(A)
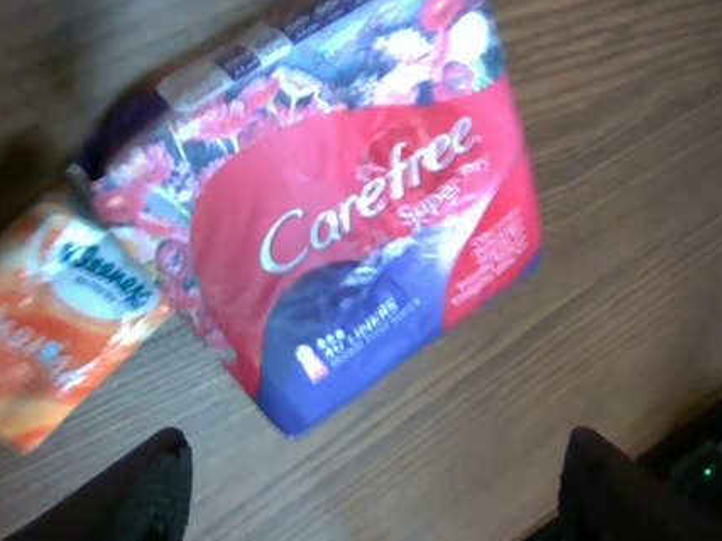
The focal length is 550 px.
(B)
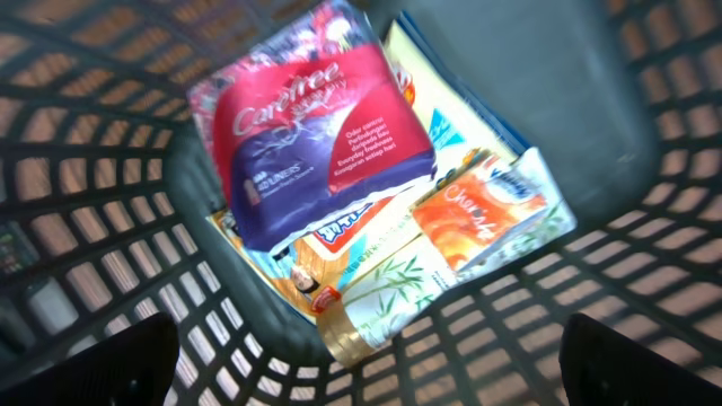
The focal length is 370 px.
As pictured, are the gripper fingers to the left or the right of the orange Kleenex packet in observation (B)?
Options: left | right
left
